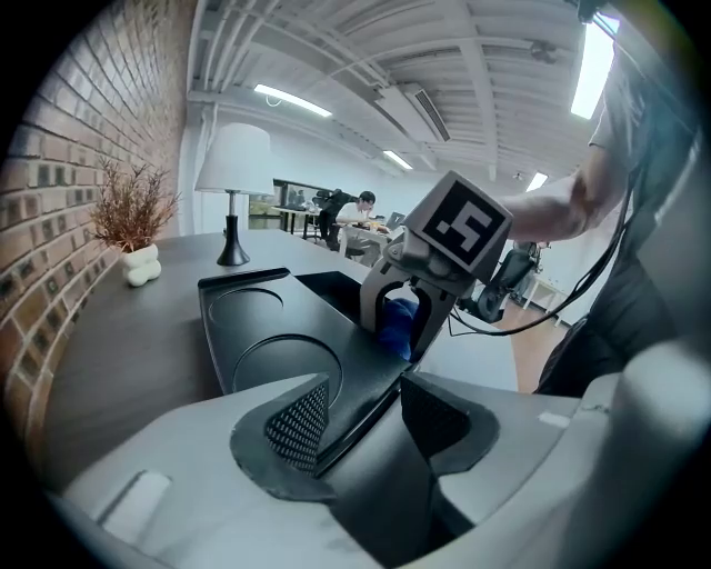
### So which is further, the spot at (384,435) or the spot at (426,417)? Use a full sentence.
For the spot at (384,435) versus the spot at (426,417), the deeper object is the spot at (384,435).

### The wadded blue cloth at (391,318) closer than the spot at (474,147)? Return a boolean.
True

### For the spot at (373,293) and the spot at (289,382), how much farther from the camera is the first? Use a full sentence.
The spot at (373,293) is farther from the camera than the spot at (289,382) by 10.1 centimeters.

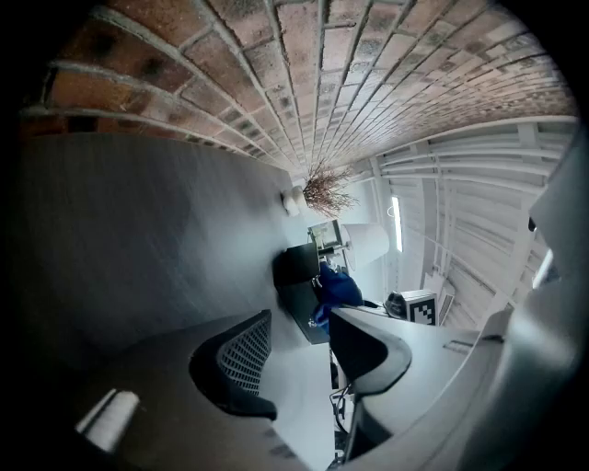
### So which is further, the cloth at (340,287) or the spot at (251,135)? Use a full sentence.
For the cloth at (340,287) versus the spot at (251,135), the deeper object is the spot at (251,135).

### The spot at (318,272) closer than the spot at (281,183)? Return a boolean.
True

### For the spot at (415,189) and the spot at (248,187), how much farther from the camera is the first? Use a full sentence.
The spot at (415,189) is farther from the camera than the spot at (248,187) by 192.3 centimeters.

